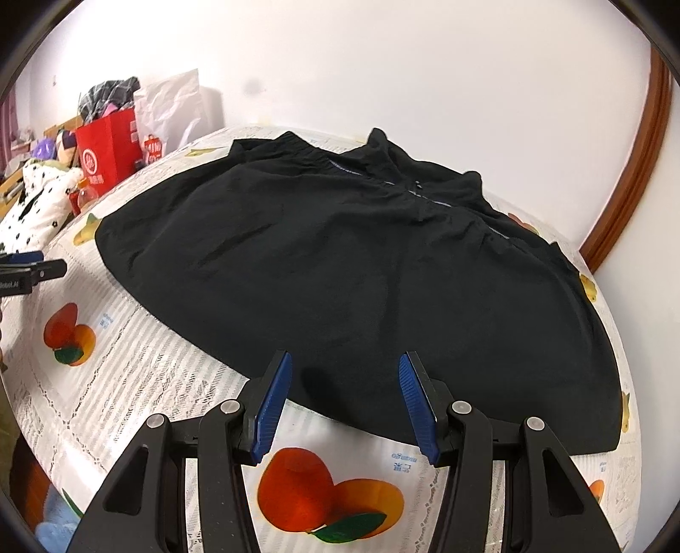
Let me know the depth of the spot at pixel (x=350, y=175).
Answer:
about 36 centimetres
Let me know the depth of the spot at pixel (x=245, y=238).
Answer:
about 22 centimetres
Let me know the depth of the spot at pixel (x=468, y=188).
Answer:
about 37 centimetres
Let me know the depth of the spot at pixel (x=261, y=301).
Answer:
about 18 centimetres
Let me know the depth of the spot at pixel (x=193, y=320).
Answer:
about 17 centimetres
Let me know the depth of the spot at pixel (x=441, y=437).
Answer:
about 7 centimetres
